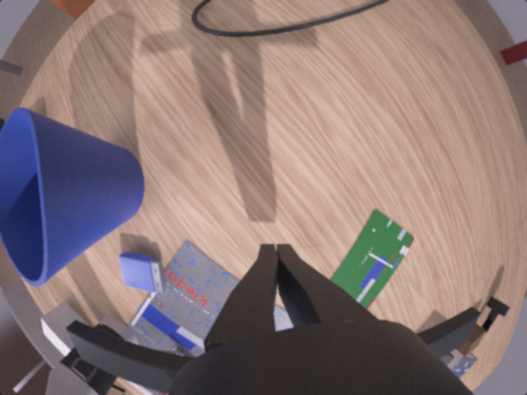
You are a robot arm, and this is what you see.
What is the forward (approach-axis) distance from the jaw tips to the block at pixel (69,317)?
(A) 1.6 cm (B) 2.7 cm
(A) 1.6 cm

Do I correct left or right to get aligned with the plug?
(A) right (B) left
(B) left

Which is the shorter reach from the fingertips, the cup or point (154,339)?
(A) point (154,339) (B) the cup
(B) the cup

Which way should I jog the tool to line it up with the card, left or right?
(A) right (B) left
(A) right

